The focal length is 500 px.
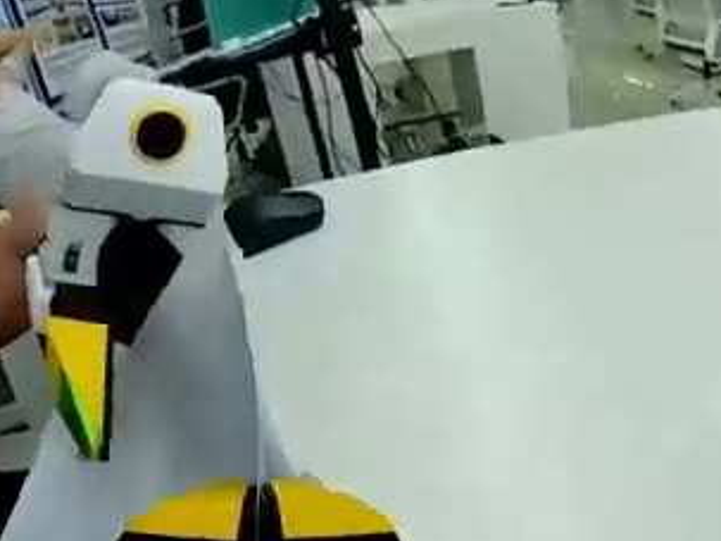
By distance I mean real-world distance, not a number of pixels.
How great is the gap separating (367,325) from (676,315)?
0.193 m

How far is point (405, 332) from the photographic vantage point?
294 millimetres

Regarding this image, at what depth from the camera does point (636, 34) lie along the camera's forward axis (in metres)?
3.660

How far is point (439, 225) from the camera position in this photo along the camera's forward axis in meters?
0.393

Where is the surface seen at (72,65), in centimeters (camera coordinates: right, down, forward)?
(-162.2, -120.6, 237.8)

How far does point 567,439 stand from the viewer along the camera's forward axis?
0.209m

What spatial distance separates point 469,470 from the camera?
20.7 cm

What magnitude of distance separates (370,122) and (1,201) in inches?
41.76

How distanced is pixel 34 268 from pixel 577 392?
0.831 feet

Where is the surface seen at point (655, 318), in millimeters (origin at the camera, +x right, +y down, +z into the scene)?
(175, 28, 257)

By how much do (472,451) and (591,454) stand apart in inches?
2.21

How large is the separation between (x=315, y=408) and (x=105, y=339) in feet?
0.425

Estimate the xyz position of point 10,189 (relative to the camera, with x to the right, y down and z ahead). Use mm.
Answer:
(-947, -223, 1117)

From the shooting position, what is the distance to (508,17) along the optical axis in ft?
5.356

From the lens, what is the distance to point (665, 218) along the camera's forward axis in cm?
33.6

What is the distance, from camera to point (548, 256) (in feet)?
1.078

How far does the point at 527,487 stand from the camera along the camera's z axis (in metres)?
0.193

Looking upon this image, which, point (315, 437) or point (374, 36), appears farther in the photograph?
point (374, 36)

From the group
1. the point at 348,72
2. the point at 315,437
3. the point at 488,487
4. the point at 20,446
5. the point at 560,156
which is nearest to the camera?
the point at 488,487

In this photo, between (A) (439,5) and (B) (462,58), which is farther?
(A) (439,5)

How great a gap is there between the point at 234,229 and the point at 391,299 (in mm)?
164

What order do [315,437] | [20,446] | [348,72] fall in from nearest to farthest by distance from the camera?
[315,437] < [20,446] < [348,72]

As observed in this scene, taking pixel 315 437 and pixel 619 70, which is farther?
pixel 619 70
